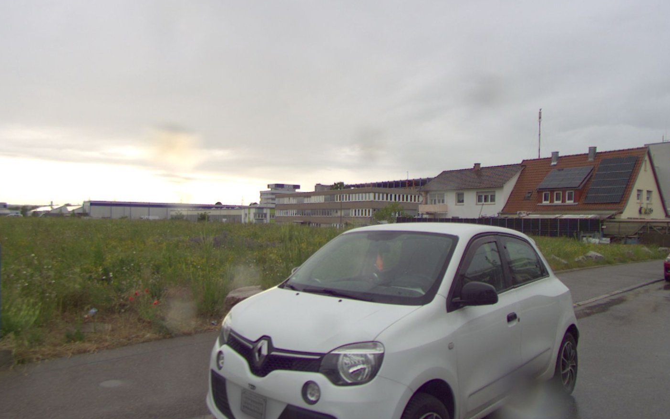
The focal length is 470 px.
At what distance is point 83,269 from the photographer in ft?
28.1

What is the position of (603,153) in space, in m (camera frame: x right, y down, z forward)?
(26.03, -5.18, 49.41)

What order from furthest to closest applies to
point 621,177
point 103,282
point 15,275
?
1. point 621,177
2. point 103,282
3. point 15,275

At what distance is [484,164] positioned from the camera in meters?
60.8

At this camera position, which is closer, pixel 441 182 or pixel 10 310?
pixel 10 310

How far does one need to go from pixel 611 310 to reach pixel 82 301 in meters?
9.38

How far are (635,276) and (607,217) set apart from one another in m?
29.7

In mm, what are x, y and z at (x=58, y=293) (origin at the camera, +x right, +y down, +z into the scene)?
(-4043, 1177, 6527)

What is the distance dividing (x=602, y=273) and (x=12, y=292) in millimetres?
16240

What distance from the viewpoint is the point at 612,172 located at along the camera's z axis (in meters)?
47.1

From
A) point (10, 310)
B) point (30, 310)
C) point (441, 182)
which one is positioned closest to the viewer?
point (10, 310)

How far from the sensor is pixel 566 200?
48780 millimetres

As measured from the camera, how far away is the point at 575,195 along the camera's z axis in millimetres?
48311

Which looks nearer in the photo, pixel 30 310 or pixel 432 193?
pixel 30 310

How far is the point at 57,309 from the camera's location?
20.9 feet

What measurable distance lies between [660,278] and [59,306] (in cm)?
1675

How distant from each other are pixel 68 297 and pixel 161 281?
1644 millimetres

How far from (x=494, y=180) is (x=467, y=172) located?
6.23 meters

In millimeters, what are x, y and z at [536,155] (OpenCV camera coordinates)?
(22169, -5672, 55284)

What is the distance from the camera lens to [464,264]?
3360mm

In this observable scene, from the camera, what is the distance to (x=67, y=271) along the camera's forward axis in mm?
8230

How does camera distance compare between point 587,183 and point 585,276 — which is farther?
point 587,183

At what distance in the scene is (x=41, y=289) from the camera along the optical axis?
6359mm
